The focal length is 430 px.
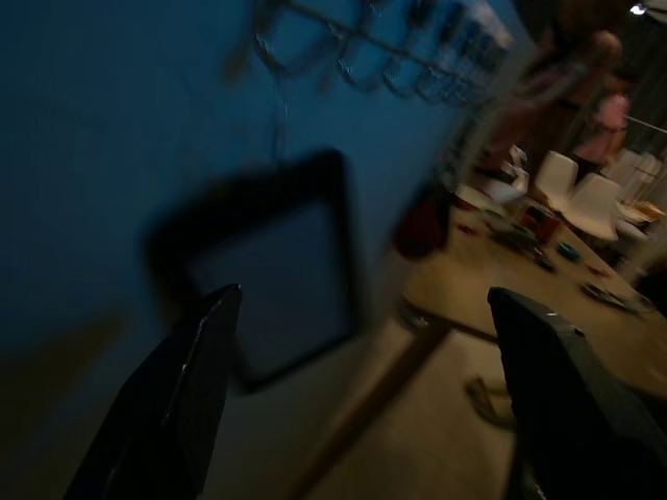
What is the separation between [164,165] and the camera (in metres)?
0.104

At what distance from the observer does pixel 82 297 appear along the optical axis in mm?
105

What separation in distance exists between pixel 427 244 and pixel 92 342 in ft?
0.892

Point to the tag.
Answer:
(267, 260)

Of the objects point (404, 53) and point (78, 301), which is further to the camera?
point (404, 53)

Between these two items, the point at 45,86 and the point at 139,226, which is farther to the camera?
the point at 139,226

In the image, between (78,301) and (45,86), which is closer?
(45,86)

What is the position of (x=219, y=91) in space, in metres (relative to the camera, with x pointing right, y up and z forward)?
(-0.029, 0.039, 0.105)

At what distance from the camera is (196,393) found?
0.260ft

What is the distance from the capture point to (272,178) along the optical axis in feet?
0.459

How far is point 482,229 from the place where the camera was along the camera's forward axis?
102.8cm

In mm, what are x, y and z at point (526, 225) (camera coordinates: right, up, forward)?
(491, 61, 1100)

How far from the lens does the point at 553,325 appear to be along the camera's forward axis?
0.280 ft

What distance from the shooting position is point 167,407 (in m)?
0.069

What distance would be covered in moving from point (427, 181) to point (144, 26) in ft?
0.913

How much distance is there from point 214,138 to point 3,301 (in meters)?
0.060

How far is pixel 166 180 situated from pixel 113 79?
0.029 meters

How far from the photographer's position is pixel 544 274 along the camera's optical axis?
3.005ft
